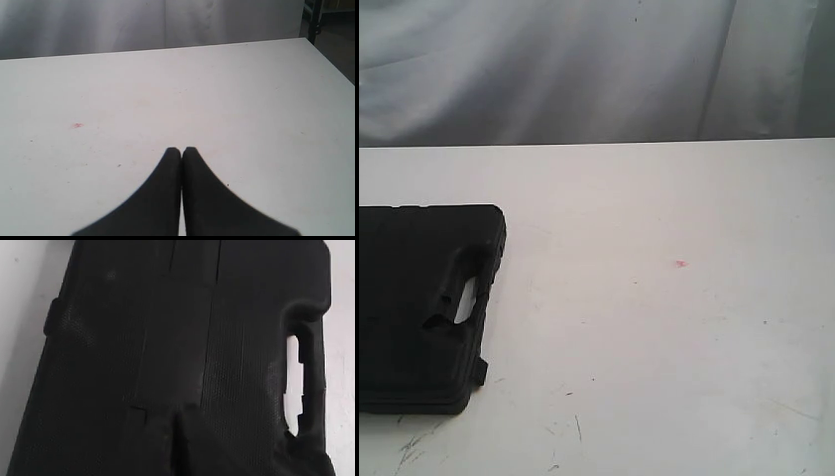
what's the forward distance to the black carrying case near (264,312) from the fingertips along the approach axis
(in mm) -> 199
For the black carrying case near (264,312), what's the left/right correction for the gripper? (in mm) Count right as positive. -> +69
